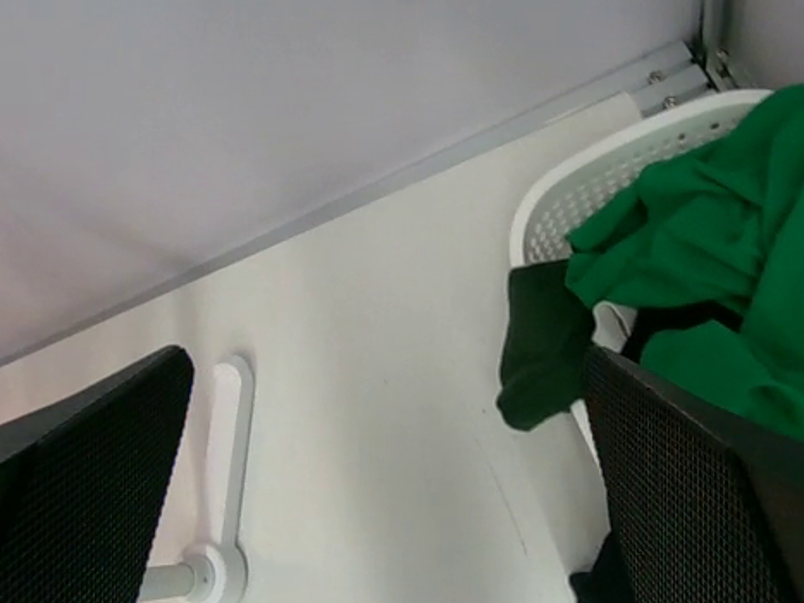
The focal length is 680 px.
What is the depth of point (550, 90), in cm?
61.0
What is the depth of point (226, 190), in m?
0.608
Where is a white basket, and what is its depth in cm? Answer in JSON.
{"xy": [582, 183], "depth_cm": 50.2}
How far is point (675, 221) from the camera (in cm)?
43.4
